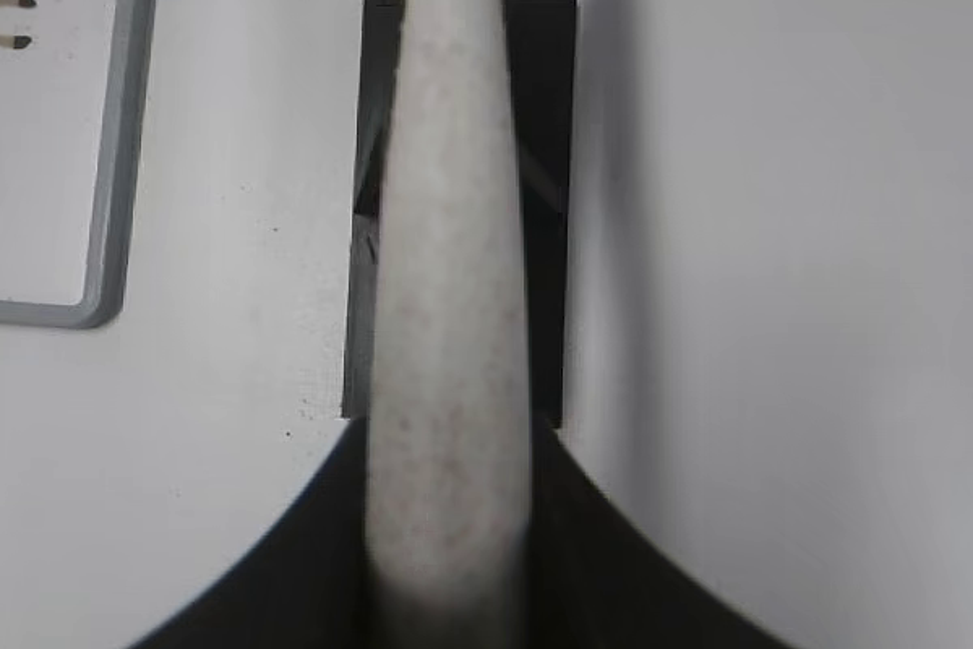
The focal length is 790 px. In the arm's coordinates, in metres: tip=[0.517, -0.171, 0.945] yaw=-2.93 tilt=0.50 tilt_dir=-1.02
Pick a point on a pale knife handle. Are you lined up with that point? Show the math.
Pale knife handle: pixel (445, 278)
Where the gripper would land: (449, 479)
Error right in the picture: about 0.006 m
Error up in the picture: about 0.028 m
Picture right, in the arm's axes = (cos(yaw), sin(yaw)) = (cos(-2.93), sin(-2.93)) = (-0.978, -0.210)
Picture up, in the arm's axes = (-sin(yaw), cos(yaw)) = (0.210, -0.978)
Move = error right * picture right + error up * picture up = 0.006 * (-0.978, -0.210) + 0.028 * (0.210, -0.978) = (0.000, -0.029) m
New position = tip + move = (0.517, -0.171) + (0.000, -0.029) = (0.517, -0.200) m
Length of the move = sqrt(0.000^2 + (-0.029)^2) = 0.029 m
Lined up (within 0.02 m)? 0.029 >= 0.02, so no
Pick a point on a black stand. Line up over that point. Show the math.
Black stand: pixel (550, 197)
Where the gripper would land: (449, 479)
Error right in the picture: about 0.012 m
Error up in the picture: about 0.068 m
Picture right, in the arm's axes = (cos(yaw), sin(yaw)) = (cos(-2.93), sin(-2.93)) = (-0.978, -0.210)
Picture up, in the arm's axes = (-sin(yaw), cos(yaw)) = (0.210, -0.978)
Move = error right * picture right + error up * picture up = 0.012 * (-0.978, -0.210) + 0.068 * (0.210, -0.978) = (0.003, -0.069) m
New position = tip + move = (0.517, -0.171) + (0.003, -0.069) = (0.520, -0.240) m
Length of the move = sqrt(0.003^2 + (-0.069)^2) = 0.069 m
Lined up already (within 0.02 m)? 0.069 >= 0.02, so no
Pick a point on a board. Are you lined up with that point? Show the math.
Board: pixel (34, 197)
Where the gripper would land: (449, 479)
Error right in the picture: about -0.179 m
Error up in the picture: about 0.076 m
Picture right, in the arm's axes = (cos(yaw), sin(yaw)) = (cos(-2.93), sin(-2.93)) = (-0.978, -0.210)
Picture up, in the arm's axes = (-sin(yaw), cos(yaw)) = (0.210, -0.978)
Move = error right * picture right + error up * picture up = -0.179 * (-0.978, -0.210) + 0.076 * (0.210, -0.978) = (0.191, -0.037) m
New position = tip + move = (0.517, -0.171) + (0.191, -0.037) = (0.708, -0.208) m
Length of the move = sqrt(0.191^2 + (-0.037)^2) = 0.195 m
Lined up (within 0.02 m)? 0.195 >= 0.02, so no
